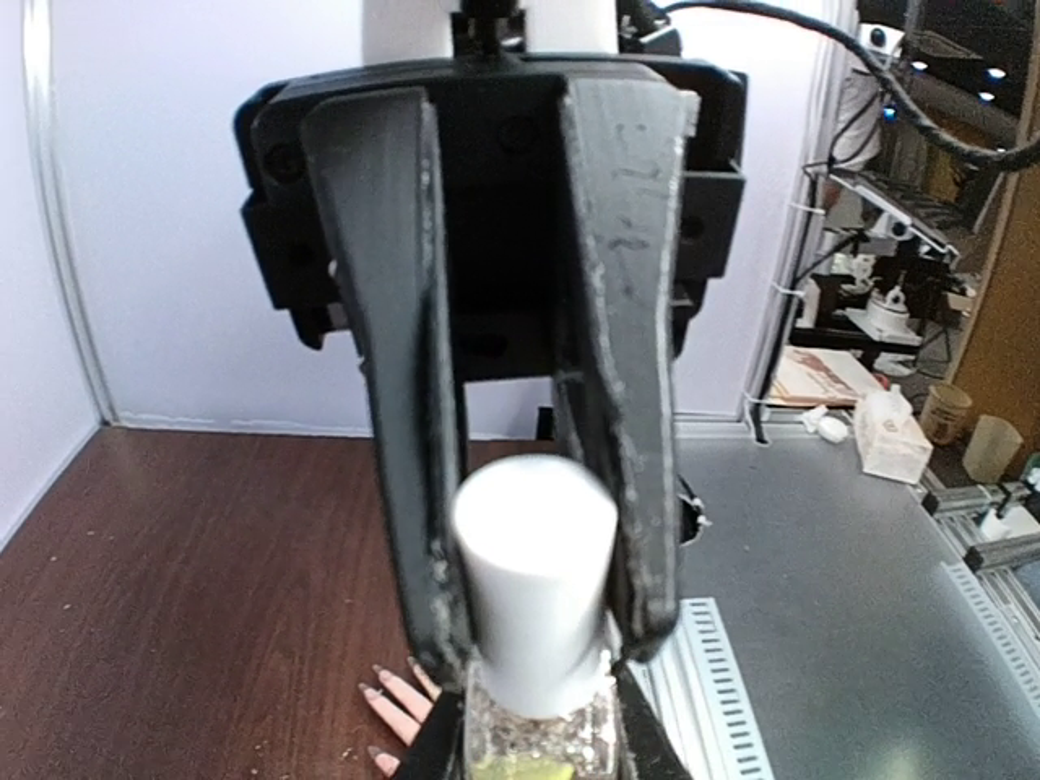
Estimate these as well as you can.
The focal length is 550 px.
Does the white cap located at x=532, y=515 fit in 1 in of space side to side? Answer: Yes
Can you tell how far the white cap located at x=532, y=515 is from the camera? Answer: I'd estimate 2 in.
